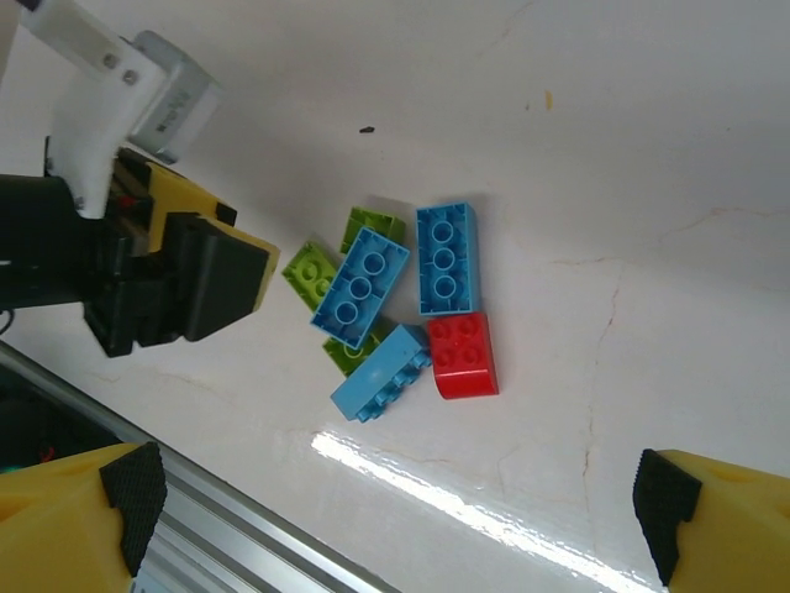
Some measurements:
Operator: Turn the image a quarter turn counterclockwise. Which of the small lime green lego at pixel [311, 271] or the blue lego at pixel [390, 370] would then be further left? Return JSON.
Robot: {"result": "the small lime green lego"}
Operator: To slide the blue brick at pixel [446, 227] toward the small lime green lego at pixel [311, 271], which way do I push it, right or left, from the camera's view? Return JSON.
Robot: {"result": "left"}
Operator: If you edit the photo so the blue brick at pixel [446, 227] and the small lime green lego at pixel [311, 271] trade places, would the small lime green lego at pixel [311, 271] then be on the left or right of the blue brick at pixel [446, 227]? Return JSON.
Robot: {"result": "right"}
Operator: If you scatter-plot the objects' pixel coordinates on matplotlib's default y-up axes without inverting them, which of the blue lego at pixel [390, 370] or the blue brick at pixel [446, 227] is plotted higher? Return JSON.
Robot: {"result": "the blue lego"}
